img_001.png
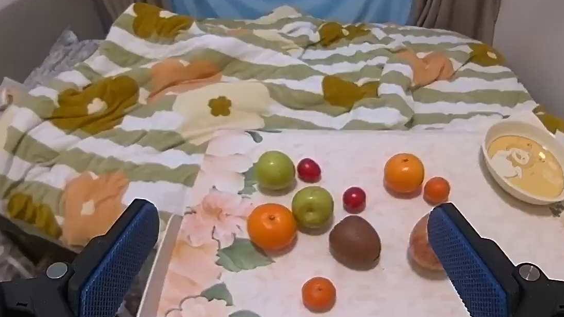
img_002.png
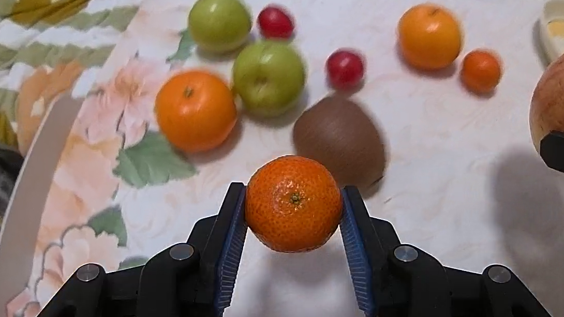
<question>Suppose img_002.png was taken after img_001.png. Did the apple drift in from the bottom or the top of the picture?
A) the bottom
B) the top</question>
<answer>A) the bottom</answer>
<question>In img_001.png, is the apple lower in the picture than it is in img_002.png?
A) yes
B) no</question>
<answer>A) yes</answer>
